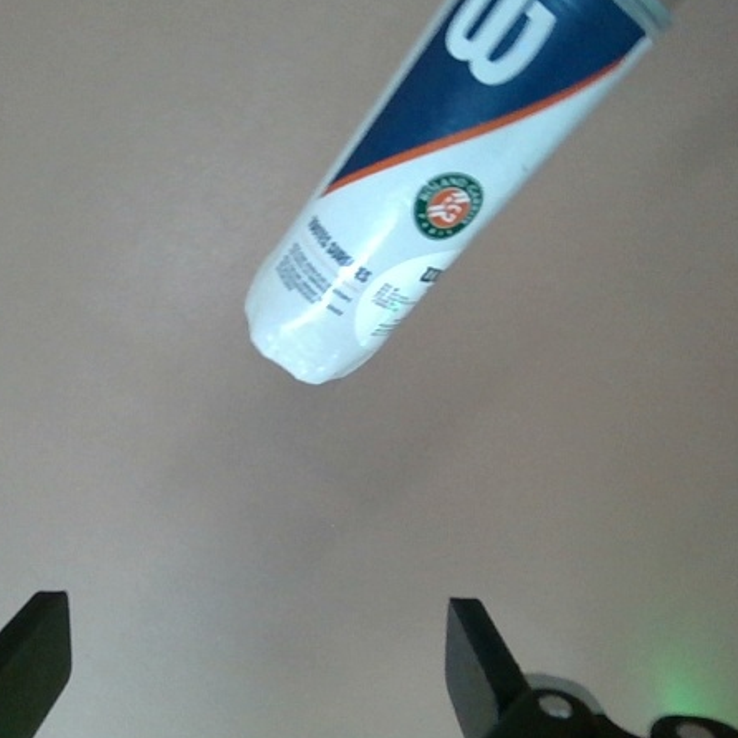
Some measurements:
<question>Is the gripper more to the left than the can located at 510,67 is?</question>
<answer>yes</answer>
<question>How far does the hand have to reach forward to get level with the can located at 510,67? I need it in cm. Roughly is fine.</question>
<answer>8</answer>
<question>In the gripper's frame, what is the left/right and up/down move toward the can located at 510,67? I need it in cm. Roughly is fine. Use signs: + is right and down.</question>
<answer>9, -17</answer>
